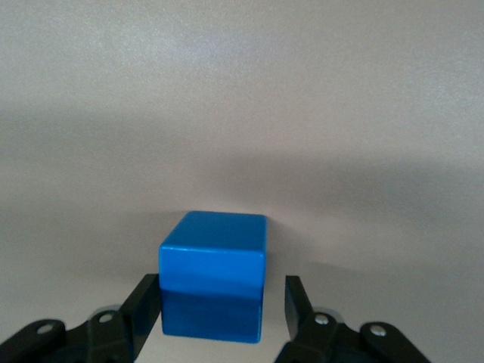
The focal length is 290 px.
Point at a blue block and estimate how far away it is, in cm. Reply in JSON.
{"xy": [212, 255], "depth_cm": 13.0}
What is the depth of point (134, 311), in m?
0.12
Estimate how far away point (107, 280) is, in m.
0.19
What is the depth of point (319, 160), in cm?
16.3
